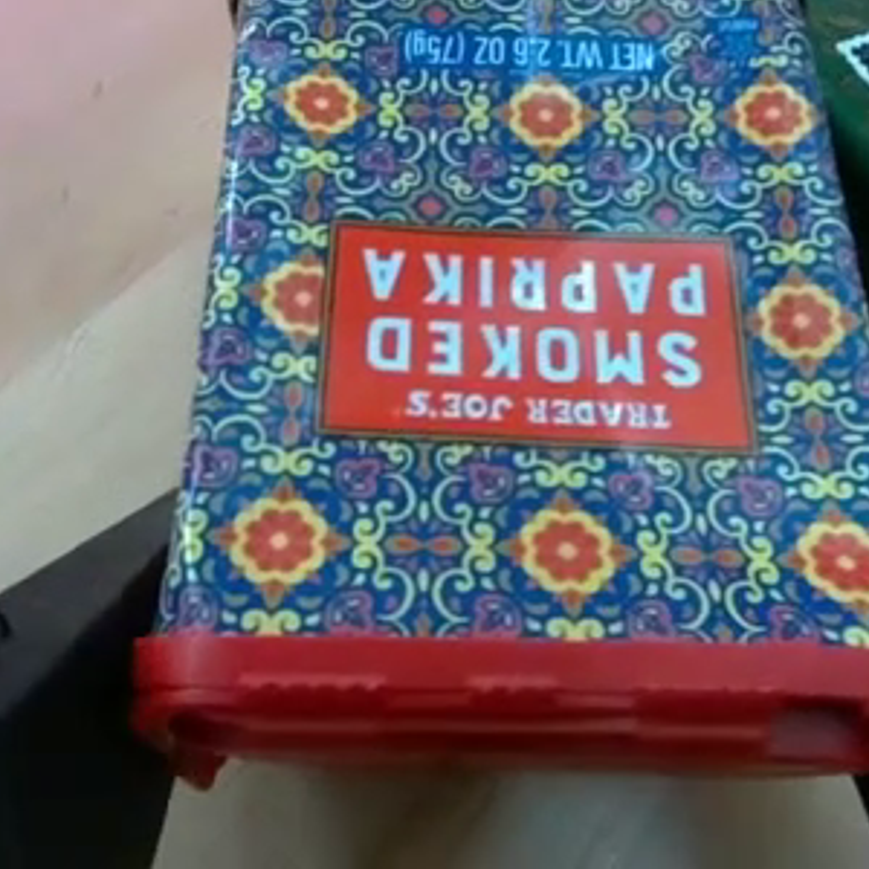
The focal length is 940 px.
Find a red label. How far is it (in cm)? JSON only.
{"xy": [511, 334], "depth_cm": 8.0}
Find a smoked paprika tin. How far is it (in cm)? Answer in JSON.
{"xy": [546, 551], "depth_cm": 7.2}
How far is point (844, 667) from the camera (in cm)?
6.8
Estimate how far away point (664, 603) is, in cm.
7.1
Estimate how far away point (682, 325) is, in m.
0.08
